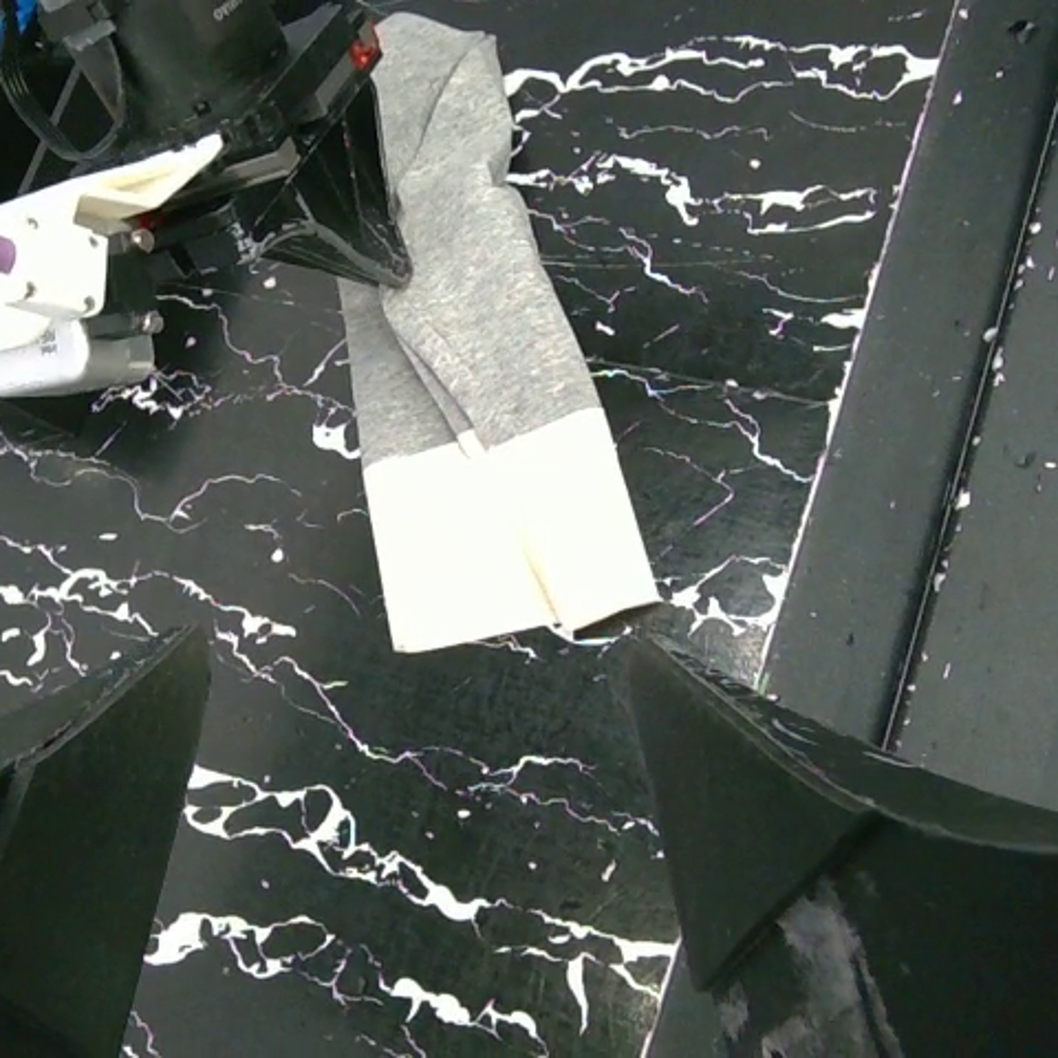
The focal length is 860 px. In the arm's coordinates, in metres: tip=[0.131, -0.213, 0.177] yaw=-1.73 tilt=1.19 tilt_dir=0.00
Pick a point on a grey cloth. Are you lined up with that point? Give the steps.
Grey cloth: pixel (474, 351)
Where the gripper would land if it went straight down: (598, 726)
Error right in the image ≈ -0.038 m
Error up in the image ≈ 0.144 m
Image right, in the arm's axes = (cos(yaw), sin(yaw)) = (cos(-1.73), sin(-1.73)) = (-0.159, -0.987)
Image up, in the arm's axes = (-sin(yaw), cos(yaw)) = (0.987, -0.159)
Move = error right × image right + error up × image up = -0.038 × (-0.159, -0.987) + 0.144 × (0.987, -0.159) = (0.148, 0.015) m
New position = tip + move = (0.131, -0.213) + (0.148, 0.015) = (0.279, -0.198) m
Length of the move = √(0.148² + 0.015²) = 0.149 m
Lined up (within 0.02 m)? 0.149 ≥ 0.02, so no
